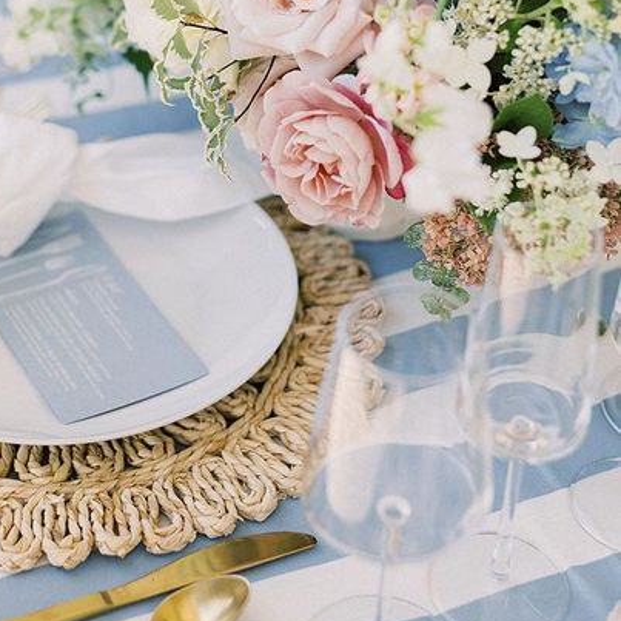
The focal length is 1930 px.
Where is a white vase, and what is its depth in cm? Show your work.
Location: (386, 225)
Opposite edges: (344, 236), (415, 213)
Span in pixels = √((415 - 344)² + (236 - 213)²) = 75 px
Physical span ≈ 5.1 cm
Distance = focal length × physical span / span in pixels = 1930 × 5.1 / 75 = 131.2 cm
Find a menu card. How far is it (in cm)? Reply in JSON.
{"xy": [79, 319], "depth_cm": 124.5}
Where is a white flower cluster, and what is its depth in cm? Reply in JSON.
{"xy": [432, 104], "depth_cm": 95.1}
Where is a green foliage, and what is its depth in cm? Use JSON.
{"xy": [194, 67], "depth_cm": 115.2}
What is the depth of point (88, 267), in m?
1.29
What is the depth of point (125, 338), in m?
1.23
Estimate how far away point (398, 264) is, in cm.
131.8
